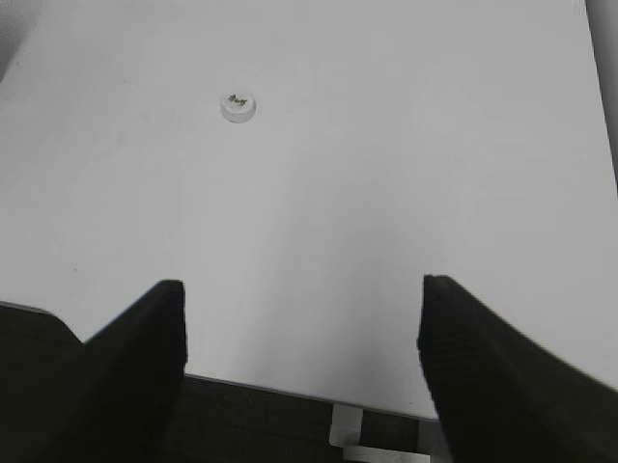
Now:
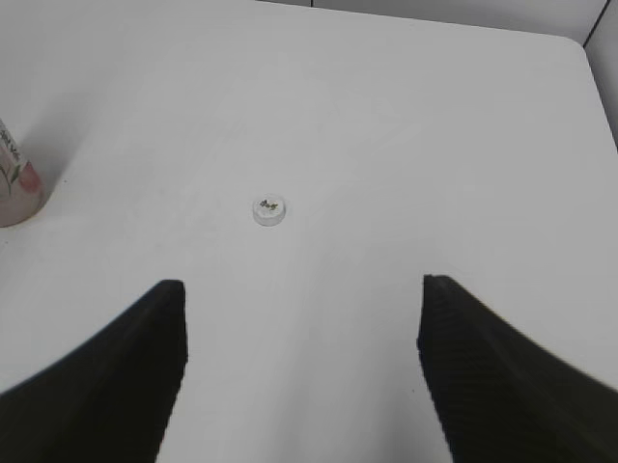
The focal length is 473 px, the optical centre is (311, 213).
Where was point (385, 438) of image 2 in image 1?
[344, 326]
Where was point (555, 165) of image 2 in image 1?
[533, 74]
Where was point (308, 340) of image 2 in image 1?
[275, 237]
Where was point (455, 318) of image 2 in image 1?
on the gripper
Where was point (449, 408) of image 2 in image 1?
on the gripper
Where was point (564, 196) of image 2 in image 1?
[538, 106]
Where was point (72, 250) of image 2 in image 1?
[29, 138]
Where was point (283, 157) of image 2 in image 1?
[255, 51]
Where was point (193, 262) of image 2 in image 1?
[158, 157]
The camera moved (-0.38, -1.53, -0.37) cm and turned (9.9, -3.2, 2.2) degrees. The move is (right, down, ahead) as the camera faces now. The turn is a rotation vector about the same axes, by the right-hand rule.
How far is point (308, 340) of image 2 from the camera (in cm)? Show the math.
Match in image 1: (275, 237)
Lens distortion: small
With the camera's turn undone = (275, 237) rotated by (-9.9, 3.2, -2.2) degrees = (304, 321)
Disparity in y = 321 - 340 = -19 px
Pixels from centre = 321 - 213 = 108 px
Depth = (focal length × move down - pixels from centre × move ahead) / disparity = (473 × (-1.53) - 108 × (-0.37)) / (-19) = (-723.69 - (-39.96)) / (-19) = -683.73 / (-19) = 36.0 cm
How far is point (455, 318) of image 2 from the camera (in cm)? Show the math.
Match in image 1: it moves with the camera, so can't triangulate
Depth ≈ 9.6 cm
